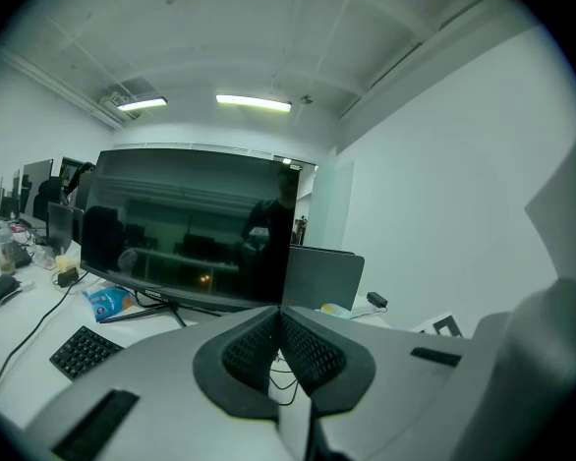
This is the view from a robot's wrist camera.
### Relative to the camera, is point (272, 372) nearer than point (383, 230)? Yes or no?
Yes.

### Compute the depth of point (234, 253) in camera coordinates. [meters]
0.35 meters.

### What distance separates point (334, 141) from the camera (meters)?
3.53 meters.

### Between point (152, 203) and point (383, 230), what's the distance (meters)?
2.05 meters.

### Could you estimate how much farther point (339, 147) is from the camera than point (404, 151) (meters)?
2.18 meters.

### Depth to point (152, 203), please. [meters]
0.30 meters.

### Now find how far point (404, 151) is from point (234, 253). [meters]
2.10 meters.

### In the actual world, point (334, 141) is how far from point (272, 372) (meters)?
4.42 meters.

